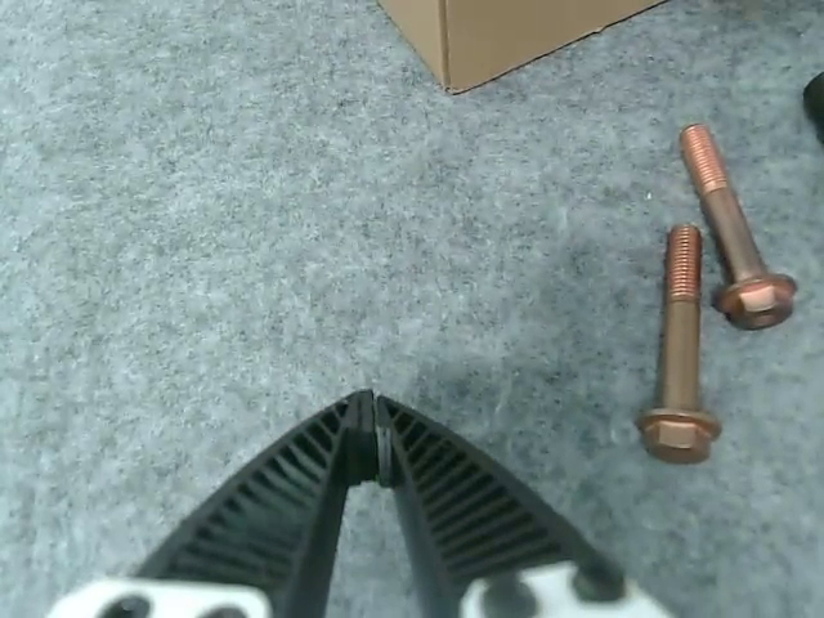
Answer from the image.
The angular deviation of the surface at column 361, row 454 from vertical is 40°.
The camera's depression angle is 64°.
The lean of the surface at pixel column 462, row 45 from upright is 1°.
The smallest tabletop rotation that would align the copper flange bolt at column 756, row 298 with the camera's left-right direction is 83°.
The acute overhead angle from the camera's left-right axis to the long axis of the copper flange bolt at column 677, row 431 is 81°.
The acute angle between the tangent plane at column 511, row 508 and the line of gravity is 45°.
